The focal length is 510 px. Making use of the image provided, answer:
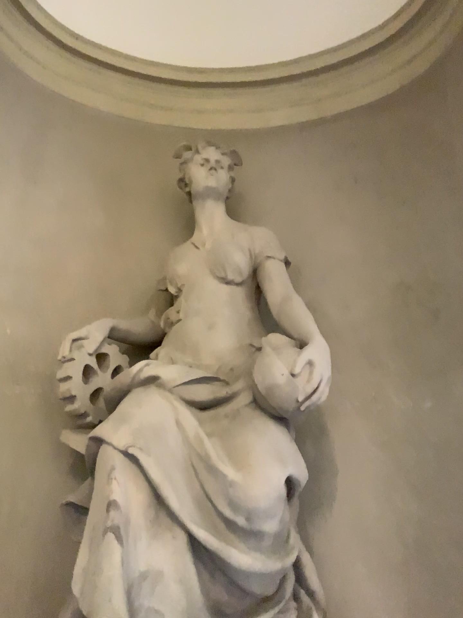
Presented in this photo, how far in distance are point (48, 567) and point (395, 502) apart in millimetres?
2020

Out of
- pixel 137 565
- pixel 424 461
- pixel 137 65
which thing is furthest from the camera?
pixel 137 65

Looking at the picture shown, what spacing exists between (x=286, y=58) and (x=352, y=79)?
675 millimetres

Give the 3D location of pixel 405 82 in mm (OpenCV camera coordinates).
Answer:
(1236, -1610, 3676)

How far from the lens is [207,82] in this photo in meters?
4.28

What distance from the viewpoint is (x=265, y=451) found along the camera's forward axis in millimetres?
2199

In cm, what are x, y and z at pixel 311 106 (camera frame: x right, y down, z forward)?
(63, -160, 409)

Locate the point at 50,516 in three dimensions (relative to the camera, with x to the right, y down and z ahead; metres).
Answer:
(-1.07, 1.23, 3.03)

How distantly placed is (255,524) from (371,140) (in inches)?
112

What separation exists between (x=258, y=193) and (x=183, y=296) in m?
1.34

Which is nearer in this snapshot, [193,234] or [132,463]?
[132,463]

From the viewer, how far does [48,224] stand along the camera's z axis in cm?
356

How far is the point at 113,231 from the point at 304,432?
77.1 inches

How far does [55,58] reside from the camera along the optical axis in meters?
3.92

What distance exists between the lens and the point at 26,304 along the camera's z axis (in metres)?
3.34

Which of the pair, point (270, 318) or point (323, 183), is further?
point (323, 183)

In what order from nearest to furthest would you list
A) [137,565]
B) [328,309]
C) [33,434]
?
[137,565], [33,434], [328,309]

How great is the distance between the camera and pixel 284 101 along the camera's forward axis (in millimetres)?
4184

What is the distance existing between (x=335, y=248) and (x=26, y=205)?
84.6 inches

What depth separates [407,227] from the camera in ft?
11.0

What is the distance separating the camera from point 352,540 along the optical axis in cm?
296

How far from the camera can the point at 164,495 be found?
1998 millimetres

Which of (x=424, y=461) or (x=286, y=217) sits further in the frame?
(x=286, y=217)
